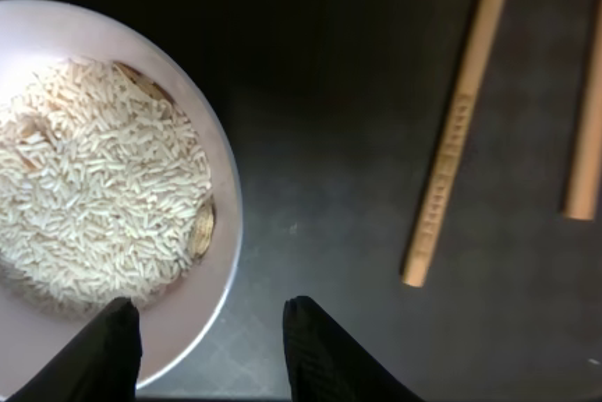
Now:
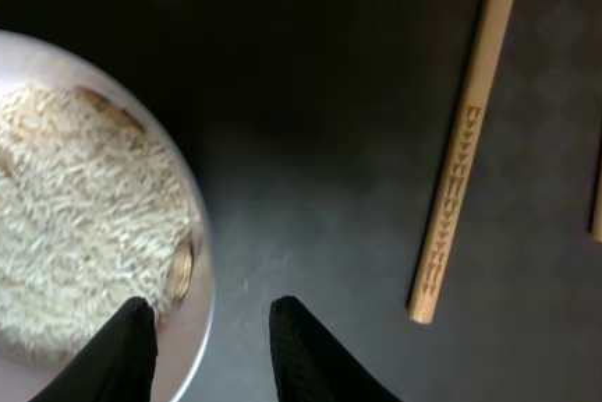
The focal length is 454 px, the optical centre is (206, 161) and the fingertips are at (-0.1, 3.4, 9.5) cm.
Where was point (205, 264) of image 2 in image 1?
[226, 224]
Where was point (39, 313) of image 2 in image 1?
[70, 267]
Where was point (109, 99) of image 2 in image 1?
[142, 73]
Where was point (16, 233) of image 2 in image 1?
[52, 193]
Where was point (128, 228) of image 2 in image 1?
[156, 190]
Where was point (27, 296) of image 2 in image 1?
[59, 251]
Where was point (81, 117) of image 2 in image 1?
[116, 90]
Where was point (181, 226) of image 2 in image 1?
[203, 190]
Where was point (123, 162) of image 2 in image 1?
[153, 131]
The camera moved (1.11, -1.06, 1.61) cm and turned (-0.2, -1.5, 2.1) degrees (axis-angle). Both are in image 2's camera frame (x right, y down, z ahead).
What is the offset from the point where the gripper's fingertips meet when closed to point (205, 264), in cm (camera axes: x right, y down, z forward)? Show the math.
Same point in image 1: (226, 224)
Lens distortion: small
Corrected for the turn = (226, 224) rotated by (0.2, 1.5, -2.1) degrees = (240, 221)
Parallax in y = 221 − 264 = -43 px
Pixels from centre = 221 − 161 = 60 px
Depth = (focal length × move down − pixels from centre × move ahead) ÷ parallax = (454 × (-1.06) − 60 × 1.61) ÷ (-43) = (-481.24 − 96.6) ÷ (-43) = -577.84 ÷ (-43) = 13.4 cm
Right of the camera = (x − centre x) × depth ÷ focal length = (205 − 206) × 13.4 ÷ 454 = 0.0 cm
Down from the camera = (y − centre y) × depth ÷ focal length = (264 − 161) × 13.4 ÷ 454 = 3.0 cm
Offset = (right, down, depth) − fingertips = (0.0, 3.0, 13.4) − (-0.1, 3.4, 9.5) = (0.1, -0.4, 3.9) cm
Would closing now pinch that exact spot? no
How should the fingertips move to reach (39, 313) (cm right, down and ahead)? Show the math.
Same point in image 1: (70, 267)
Lens distortion: small
Corrected for the turn = (70, 267) rotated by (0.2, 1.5, -2.1) degrees = (87, 269)
Parallax in x = 87 − 39 = 48 px
Pixels from centre = 87 − 206 = -119 px
Depth = (focal length × move right − pixels from centre × move ahead) ÷ parallax = (454 × 1.11 − (-119) × 1.61) ÷ 48 = (503.94 − (-191.59)) ÷ 48 = 695.53 ÷ 48 = 14.5 cm
Right of the camera = (x − centre x) × depth ÷ focal length = (39 − 206) × 14.5 ÷ 454 = -5.3 cm
Down from the camera = (y − centre y) × depth ÷ focal length = (313 − 161) × 14.5 ÷ 454 = 4.9 cm
Offset = (right, down, depth) − fingertips = (-5.3, 4.9, 14.5) − (-0.1, 3.4, 9.5) = (-5.2, 1.5, 5.0) cm
Would closing now pinch that exact spot? no
